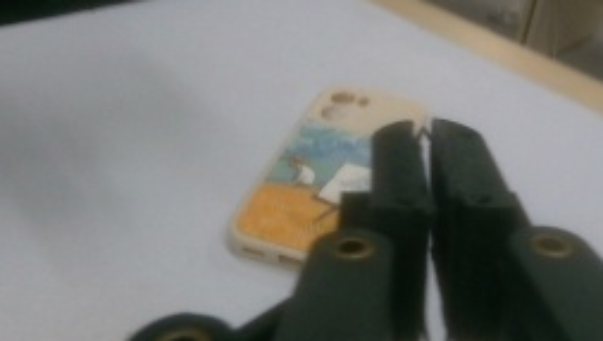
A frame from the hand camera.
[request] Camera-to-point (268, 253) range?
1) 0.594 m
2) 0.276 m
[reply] 2)
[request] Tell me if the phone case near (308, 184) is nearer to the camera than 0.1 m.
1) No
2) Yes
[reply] 1)
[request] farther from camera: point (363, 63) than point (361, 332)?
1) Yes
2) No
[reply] 1)
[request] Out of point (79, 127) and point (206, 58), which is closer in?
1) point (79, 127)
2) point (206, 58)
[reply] 1)
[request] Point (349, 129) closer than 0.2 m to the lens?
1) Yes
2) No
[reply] 2)
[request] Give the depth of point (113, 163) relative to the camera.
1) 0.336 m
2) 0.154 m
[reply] 1)
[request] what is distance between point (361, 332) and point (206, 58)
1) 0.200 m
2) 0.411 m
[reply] 2)
